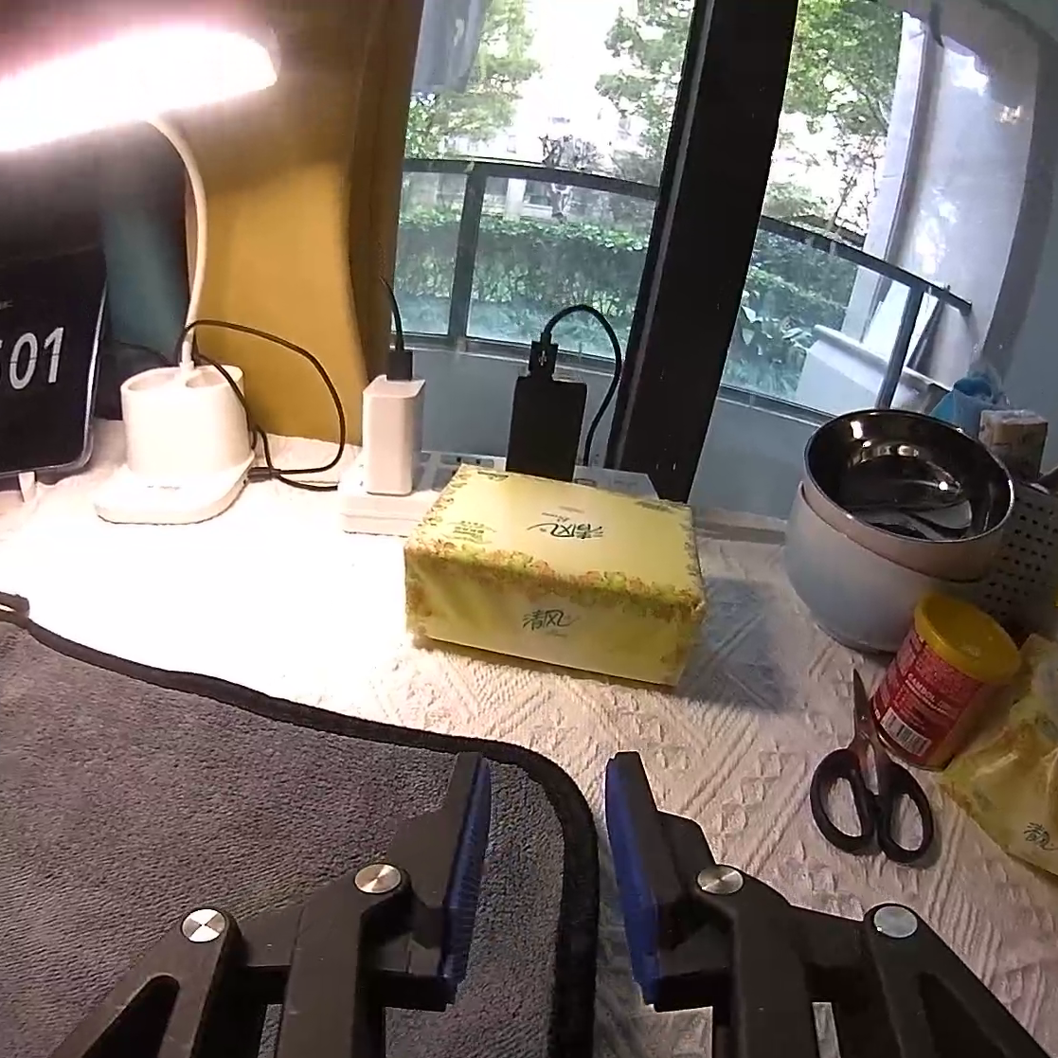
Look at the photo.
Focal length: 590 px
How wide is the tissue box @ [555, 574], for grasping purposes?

about 11.9 cm

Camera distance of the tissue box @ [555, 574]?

about 22.3 cm

